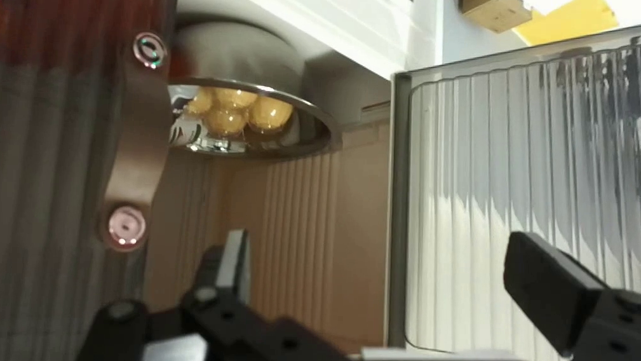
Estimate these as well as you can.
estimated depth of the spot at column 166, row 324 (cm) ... 10.8
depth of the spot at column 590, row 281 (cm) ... 13.3
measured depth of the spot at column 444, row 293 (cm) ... 31.1
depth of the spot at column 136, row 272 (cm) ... 18.4
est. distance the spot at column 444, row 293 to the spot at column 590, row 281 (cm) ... 18.4
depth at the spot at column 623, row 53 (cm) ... 28.9
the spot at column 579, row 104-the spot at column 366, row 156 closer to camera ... spot at column 579, row 104
